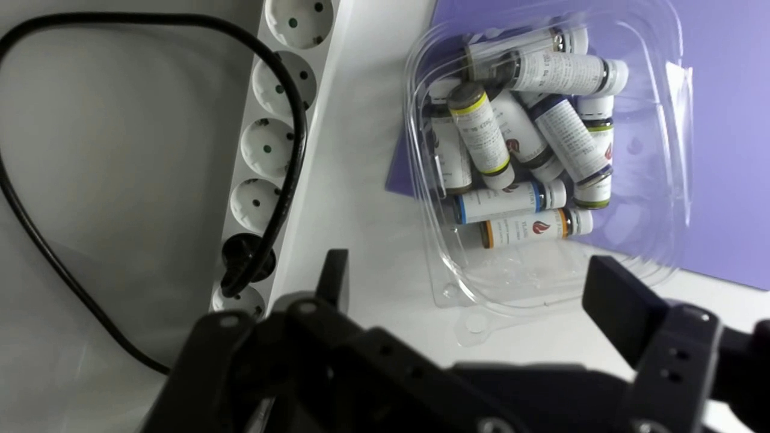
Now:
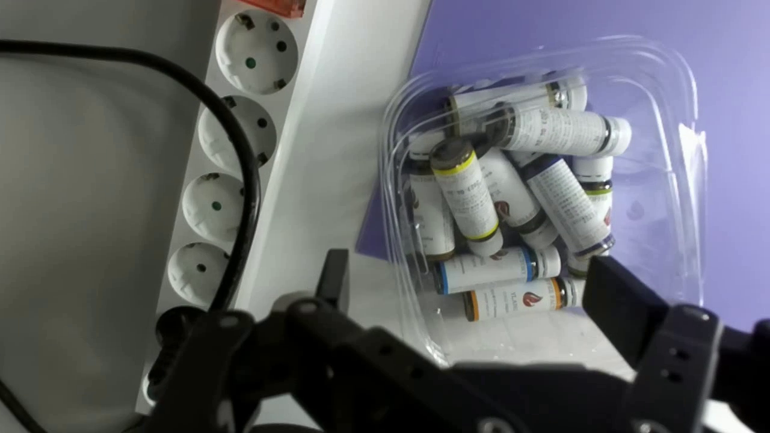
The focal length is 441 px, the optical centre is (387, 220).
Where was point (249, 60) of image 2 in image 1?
[291, 20]
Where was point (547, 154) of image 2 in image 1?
[552, 95]
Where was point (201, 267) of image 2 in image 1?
[256, 202]
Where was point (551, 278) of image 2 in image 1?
[558, 208]
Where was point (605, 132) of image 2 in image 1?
[603, 73]
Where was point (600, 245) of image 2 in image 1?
[599, 174]
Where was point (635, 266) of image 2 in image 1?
[636, 197]
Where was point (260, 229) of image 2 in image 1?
[304, 170]
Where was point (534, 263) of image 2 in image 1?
[542, 195]
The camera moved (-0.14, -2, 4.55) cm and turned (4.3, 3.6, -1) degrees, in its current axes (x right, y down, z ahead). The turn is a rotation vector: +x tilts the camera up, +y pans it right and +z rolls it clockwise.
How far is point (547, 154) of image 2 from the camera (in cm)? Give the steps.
In image 1: (552, 95)
Lens distortion: small
Without the rotation = (552, 95) rotated by (-4.3, -3.6, 1) degrees = (520, 135)
Shift in x = 520 - 547 = -27 px
Pixels from centre = 520 - 387 = 133 px
Depth = (focal length × move right - pixels from centre × move ahead) / shift = (441 × (-0.14) - 133 × 4.55) / (-27) = (-61.74 - 605.15) / (-27) = -666.89 / (-27) = 24.7 cm
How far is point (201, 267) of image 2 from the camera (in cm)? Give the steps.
In image 1: (256, 202)
Lens distortion: small
Without the rotation = (256, 202) rotated by (-4.3, -3.6, 1) degrees = (225, 233)
Shift in y = 233 - 267 = -34 px
Pixels from centre = 233 - 220 = 13 px
Depth = (focal length × move down - pixels from centre × move ahead) / shift = (441 × (-2) - 13 × 4.55) / (-34) = (-882 - 59.15) / (-34) = -941.15 / (-34) = 27.7 cm
